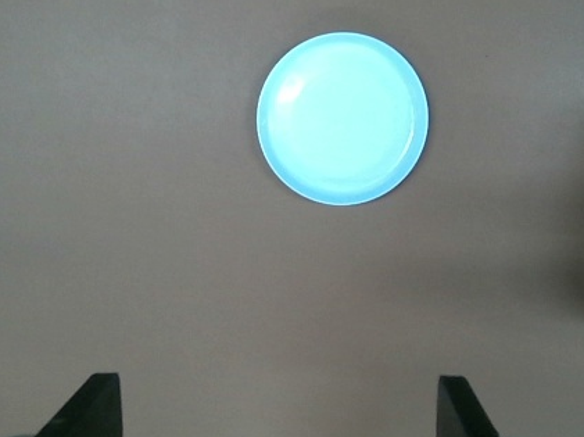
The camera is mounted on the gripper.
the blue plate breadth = 18.6 cm.
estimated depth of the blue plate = 59.2 cm.
